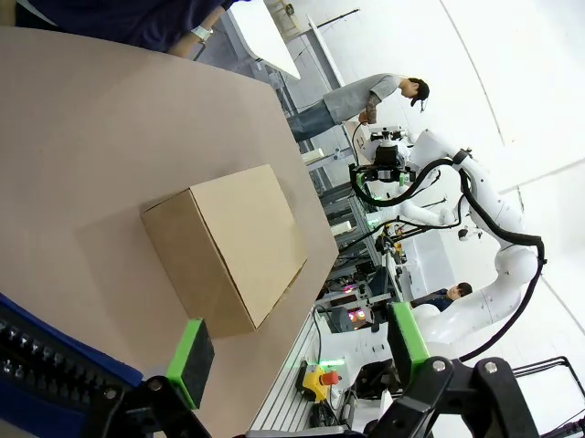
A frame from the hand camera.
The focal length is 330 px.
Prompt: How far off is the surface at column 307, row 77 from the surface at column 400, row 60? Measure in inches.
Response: 46.1 inches

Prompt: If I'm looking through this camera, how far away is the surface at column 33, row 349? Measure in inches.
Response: 5.3 inches

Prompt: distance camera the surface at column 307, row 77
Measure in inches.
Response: 143.0 inches

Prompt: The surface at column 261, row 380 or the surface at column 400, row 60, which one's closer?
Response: the surface at column 261, row 380

